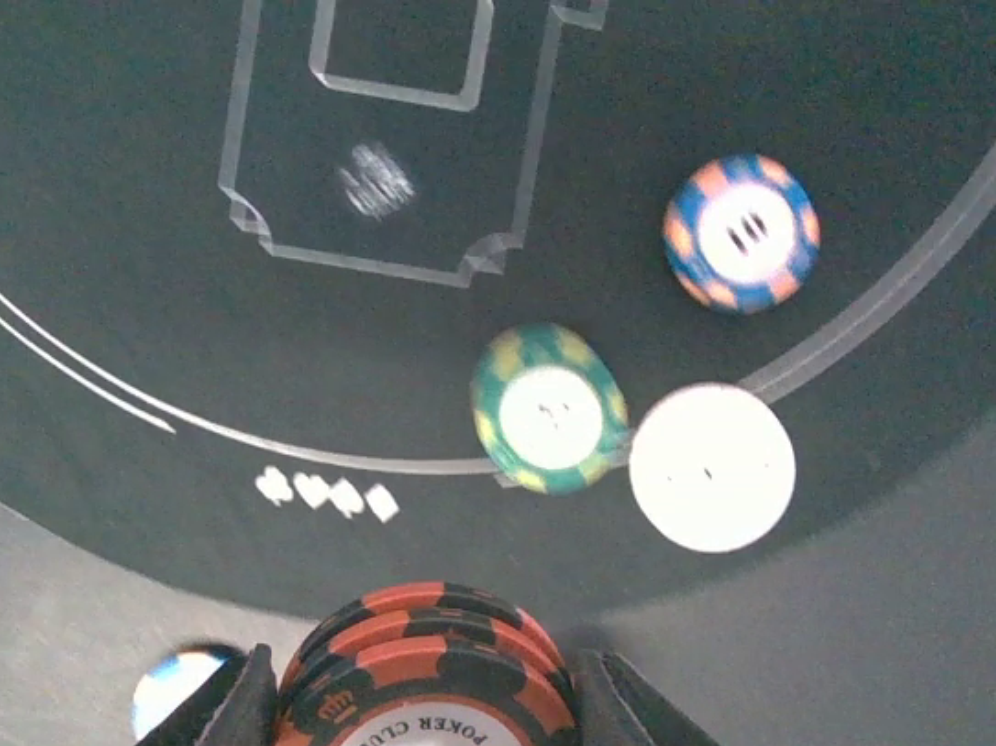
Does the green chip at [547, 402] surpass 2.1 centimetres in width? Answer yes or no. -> Yes.
